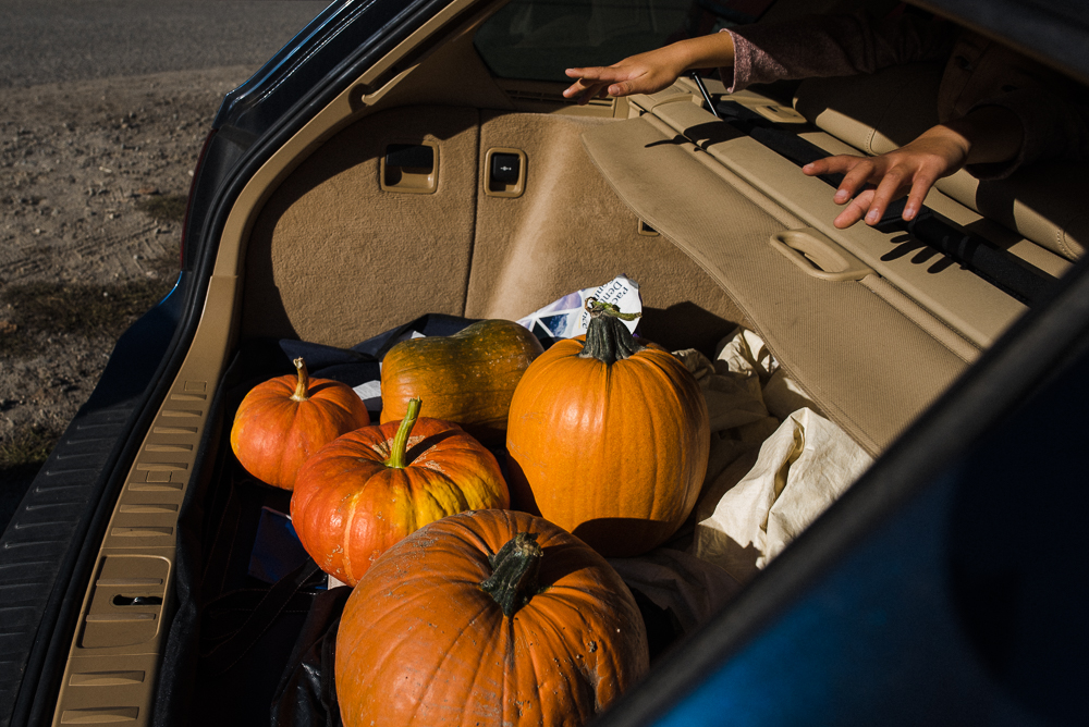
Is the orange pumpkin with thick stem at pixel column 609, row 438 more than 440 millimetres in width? Nope
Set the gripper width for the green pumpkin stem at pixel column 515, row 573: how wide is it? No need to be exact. 42 millimetres
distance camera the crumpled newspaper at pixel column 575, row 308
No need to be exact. 1268 millimetres
